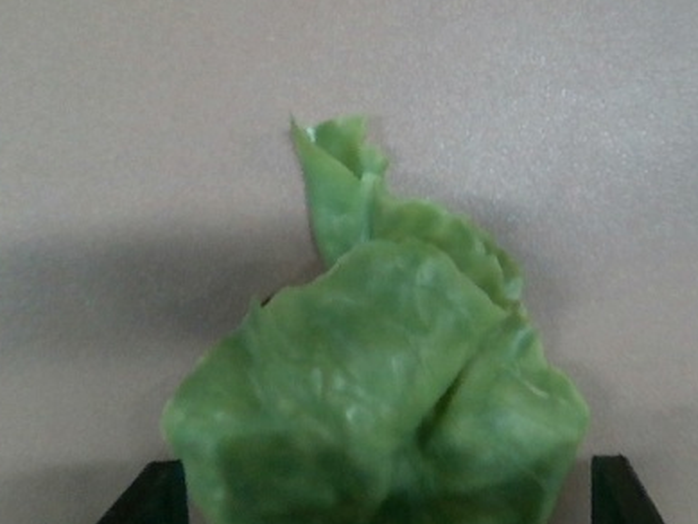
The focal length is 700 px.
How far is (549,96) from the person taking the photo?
0.16 meters

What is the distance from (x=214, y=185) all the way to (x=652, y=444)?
127 millimetres

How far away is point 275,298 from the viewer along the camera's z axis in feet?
0.52

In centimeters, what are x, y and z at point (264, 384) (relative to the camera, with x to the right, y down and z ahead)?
(-1.8, 2.7, 16.0)

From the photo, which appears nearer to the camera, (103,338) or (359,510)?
(359,510)

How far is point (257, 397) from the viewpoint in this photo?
16.2 centimetres

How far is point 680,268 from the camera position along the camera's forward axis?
165mm

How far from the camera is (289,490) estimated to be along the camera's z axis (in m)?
0.16

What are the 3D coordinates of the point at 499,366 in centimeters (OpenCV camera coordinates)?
(3.4, 2.3, 15.4)

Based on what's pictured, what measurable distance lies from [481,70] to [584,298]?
6.2 centimetres

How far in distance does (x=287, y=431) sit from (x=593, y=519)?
0.07 m

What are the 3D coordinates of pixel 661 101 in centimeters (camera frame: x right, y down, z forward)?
(7.7, -4.0, 16.1)

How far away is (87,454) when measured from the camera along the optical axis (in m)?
0.18

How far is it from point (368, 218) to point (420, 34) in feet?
0.15

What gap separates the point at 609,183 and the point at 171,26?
0.11 metres

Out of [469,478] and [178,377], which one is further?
[178,377]

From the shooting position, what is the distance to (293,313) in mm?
155

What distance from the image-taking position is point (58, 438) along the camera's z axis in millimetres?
184

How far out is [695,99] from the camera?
0.527ft
